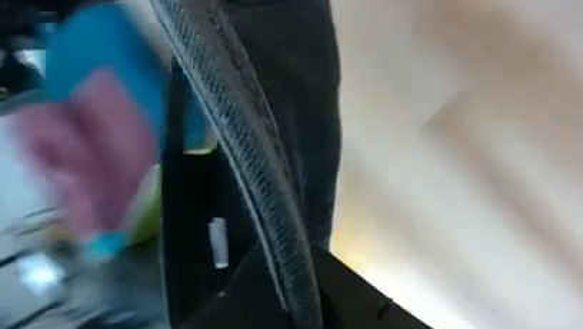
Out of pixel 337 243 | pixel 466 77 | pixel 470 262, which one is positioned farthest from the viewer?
pixel 337 243

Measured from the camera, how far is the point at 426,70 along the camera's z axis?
290mm

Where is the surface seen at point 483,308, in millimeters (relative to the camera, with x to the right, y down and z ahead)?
(133, 100, 327)

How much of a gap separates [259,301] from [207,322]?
1.0cm

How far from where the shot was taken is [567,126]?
256mm

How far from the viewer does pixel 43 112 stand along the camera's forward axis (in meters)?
0.433

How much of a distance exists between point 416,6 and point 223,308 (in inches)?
9.93

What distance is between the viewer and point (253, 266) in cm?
8.9

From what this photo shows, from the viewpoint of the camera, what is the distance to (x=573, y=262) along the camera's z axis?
0.919 ft

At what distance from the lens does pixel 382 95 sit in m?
0.314

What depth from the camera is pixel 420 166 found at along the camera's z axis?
12.46 inches

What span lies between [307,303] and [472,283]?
28.5 cm

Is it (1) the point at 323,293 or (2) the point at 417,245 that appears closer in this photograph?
(1) the point at 323,293

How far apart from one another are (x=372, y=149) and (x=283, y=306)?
27.0cm

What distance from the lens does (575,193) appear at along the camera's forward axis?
0.874 ft

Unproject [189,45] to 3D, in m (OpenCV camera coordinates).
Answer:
(-0.017, -0.020, 0.077)

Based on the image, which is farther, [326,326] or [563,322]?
[563,322]

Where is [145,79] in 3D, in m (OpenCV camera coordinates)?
(-0.133, -0.077, 0.411)

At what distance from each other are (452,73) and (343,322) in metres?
0.242

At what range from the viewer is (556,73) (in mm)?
251

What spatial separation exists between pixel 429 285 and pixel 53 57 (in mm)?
403

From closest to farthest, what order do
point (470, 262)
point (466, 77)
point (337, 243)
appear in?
point (466, 77) → point (470, 262) → point (337, 243)

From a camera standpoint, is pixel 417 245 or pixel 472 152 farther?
pixel 417 245
